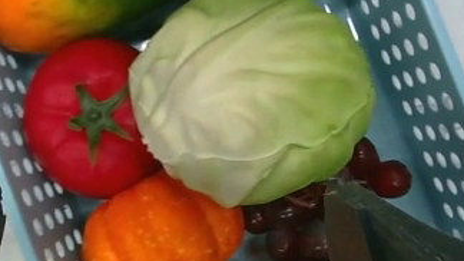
Q: Which of the cabbage or the red tomato at (83,135) would a right-to-left scan of the image pass over second?
A: the red tomato
Q: Using pixel coordinates with the origin at the top-left corner, does the red tomato at (83,135) have a larger x value than the cabbage?
A: no
Q: Turn the image upside down: which of the cabbage or the red tomato at (83,135) would now appear higher?
A: the red tomato
